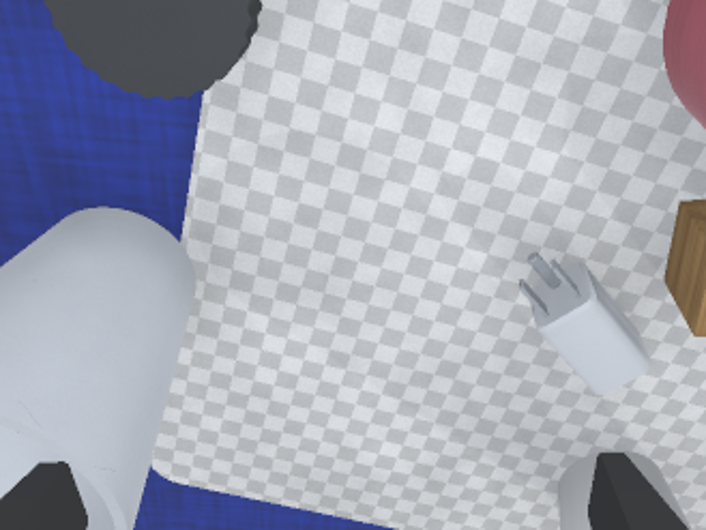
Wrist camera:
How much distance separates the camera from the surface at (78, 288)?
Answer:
0.197m
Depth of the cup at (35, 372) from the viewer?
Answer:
0.166m
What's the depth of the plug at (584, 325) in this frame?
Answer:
0.222m
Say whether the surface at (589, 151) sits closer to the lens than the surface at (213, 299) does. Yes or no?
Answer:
yes
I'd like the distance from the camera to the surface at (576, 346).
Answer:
0.228m
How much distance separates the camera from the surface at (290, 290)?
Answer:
0.257m
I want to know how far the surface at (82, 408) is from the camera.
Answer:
0.167m
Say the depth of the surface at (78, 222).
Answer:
0.232m
